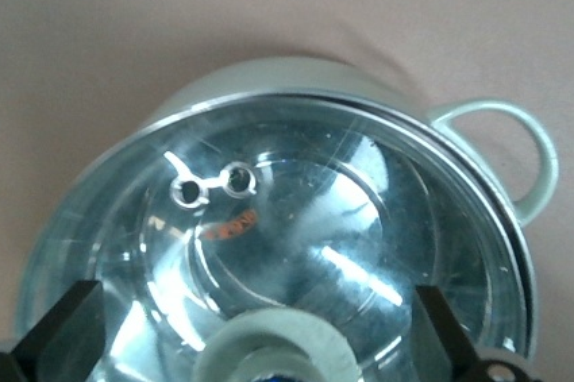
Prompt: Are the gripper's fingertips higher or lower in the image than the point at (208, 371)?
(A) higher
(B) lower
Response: (A)

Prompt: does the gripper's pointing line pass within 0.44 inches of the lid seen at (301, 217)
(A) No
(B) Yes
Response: (A)

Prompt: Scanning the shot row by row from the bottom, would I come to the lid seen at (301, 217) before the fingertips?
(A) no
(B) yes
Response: (A)

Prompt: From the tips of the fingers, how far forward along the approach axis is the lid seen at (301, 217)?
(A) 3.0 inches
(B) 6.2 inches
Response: (B)

